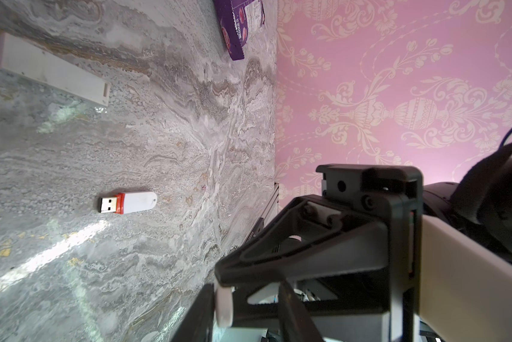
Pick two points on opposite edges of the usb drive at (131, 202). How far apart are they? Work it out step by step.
Real size ≈ 5.1 cm
Edges: (100, 205), (156, 200)
Size in the image = sqrt((156 - 100)^2 + (205 - 200)^2) = 56 px
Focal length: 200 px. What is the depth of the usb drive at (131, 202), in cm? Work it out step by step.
Depth = focal length * real size / size in the image = 200 * 5.1 / 56 = 18.2 cm
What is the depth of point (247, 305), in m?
0.103
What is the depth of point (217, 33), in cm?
30.0
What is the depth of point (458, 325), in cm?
8.6
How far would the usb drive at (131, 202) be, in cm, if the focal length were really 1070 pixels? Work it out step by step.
Depth = focal length * real size / size in the image = 1070 * 5.1 / 56 = 97.4 cm
